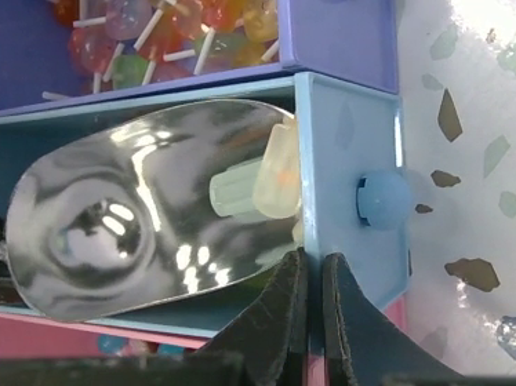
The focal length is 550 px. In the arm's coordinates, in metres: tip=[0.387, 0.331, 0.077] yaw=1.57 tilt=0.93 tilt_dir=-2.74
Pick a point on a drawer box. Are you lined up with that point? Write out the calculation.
Drawer box: pixel (4, 47)
Where the gripper would land if lowered vertically: (392, 242)
Error right in the image ~ -0.154 m
Error up in the image ~ 0.079 m
Image right, in the arm's axes = (cos(yaw), sin(yaw)) = (cos(1.57), sin(1.57)) = (0.001, 1.000)
Image up, in the arm's axes = (-sin(yaw), cos(yaw)) = (-1.000, 0.001)
Move = error right * image right + error up * image up = -0.154 * (0.001, 1.000) + 0.079 * (-1.000, 0.001) = (-0.079, -0.154) m
Target = tip + move = (0.387, 0.331) + (-0.079, -0.154) = (0.308, 0.177) m
Length of the move = sqrt((-0.079)**2 + (-0.154)**2) = 0.173 m
Lined up (within 0.02 m)? 0.173 >= 0.02, so no
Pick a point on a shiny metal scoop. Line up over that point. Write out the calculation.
Shiny metal scoop: pixel (119, 228)
Where the gripper would land if lowered vertically: (392, 242)
Error right in the image ~ -0.069 m
Error up in the image ~ 0.008 m
Image right, in the arm's axes = (cos(yaw), sin(yaw)) = (cos(1.57), sin(1.57)) = (0.001, 1.000)
Image up, in the arm's axes = (-sin(yaw), cos(yaw)) = (-1.000, 0.001)
Move = error right * image right + error up * image up = -0.069 * (0.001, 1.000) + 0.008 * (-1.000, 0.001) = (-0.008, -0.069) m
Target = tip + move = (0.387, 0.331) + (-0.008, -0.069) = (0.379, 0.262) m
Length of the move = sqrt((-0.008)**2 + (-0.069)**2) = 0.069 m
Lined up already (within 0.02 m)? 0.069 >= 0.02, so no
